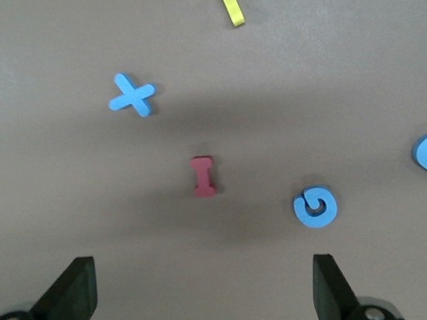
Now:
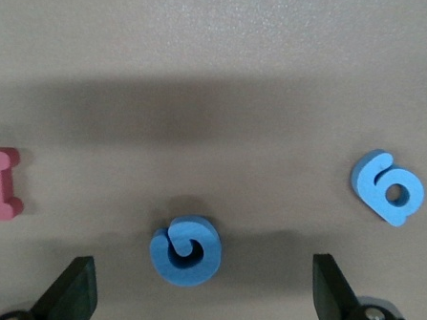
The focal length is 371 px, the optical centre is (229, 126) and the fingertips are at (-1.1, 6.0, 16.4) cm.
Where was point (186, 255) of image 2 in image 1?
[316, 208]
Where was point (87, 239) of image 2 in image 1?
[255, 205]
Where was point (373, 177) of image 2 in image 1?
[426, 150]
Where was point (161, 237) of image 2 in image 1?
[300, 198]
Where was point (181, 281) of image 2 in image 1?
[314, 224]
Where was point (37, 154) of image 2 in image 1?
[223, 157]
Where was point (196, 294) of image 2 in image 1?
[324, 232]
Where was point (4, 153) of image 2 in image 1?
[208, 158]
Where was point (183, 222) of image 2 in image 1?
[312, 188]
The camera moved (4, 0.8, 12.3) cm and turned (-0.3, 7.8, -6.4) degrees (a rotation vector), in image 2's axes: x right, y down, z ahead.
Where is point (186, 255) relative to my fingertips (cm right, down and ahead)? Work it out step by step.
Match in image 1: (316, 208)
Lens distortion: small
With the camera's turn undone = (316, 208) rotated by (0.3, -7.8, 6.4) degrees = (255, 211)
Disparity in x = 255 − 186 = 69 px
Pixels from centre = 255 − 229 = 26 px
Depth = (focal length × move right − pixels from centre × move ahead) ÷ disparity = (371 × 4 − 26 × 12.3) ÷ 69 = (1484 − 319.8) ÷ 69 = 1164.2 ÷ 69 = 16.9 cm
Right of the camera = (x − centre x) × depth ÷ focal length = (186 − 229) × 16.9 ÷ 371 = -2.0 cm
Down from the camera = (y − centre y) × depth ÷ focal length = (255 − 126) × 16.9 ÷ 371 = 5.9 cm
From the fingertips = (right, down, depth) − fingertips = (-2.0, 5.9, 16.9) − (-1.1, 6.0, 16.4) = (-0.9, -0.1, 0.5) cm
Would closing now pinch that exact spot? yes
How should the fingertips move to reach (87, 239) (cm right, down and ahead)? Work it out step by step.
Match in image 1: (255, 205)
Lens distortion: small
With the camera's turn undone = (255, 205) rotated by (0.3, -7.8, 6.4) degrees = (196, 203)
Disparity in x = 196 − 87 = 109 px
Pixels from centre = 196 − 229 = -33 px
Depth = (focal length × move right − pixels from centre × move ahead) ÷ disparity = (371 × 4 − (-33) × 12.3) ÷ 109 = (1484 − (-405.9)) ÷ 109 = 1889.9 ÷ 109 = 17.3 cm
Right of the camera = (x − centre x) × depth ÷ focal length = (87 − 229) × 17.3 ÷ 371 = -6.6 cm
Down from the camera = (y − centre y) × depth ÷ focal length = (239 − 126) × 17.3 ÷ 371 = 5.3 cm
From the fingertips = (right, down, depth) − fingertips = (-6.6, 5.3, 17.3) − (-1.1, 6.0, 16.4) = (-5.5, -0.7, 0.9) cm
Would closing now pinch that exact spot? no
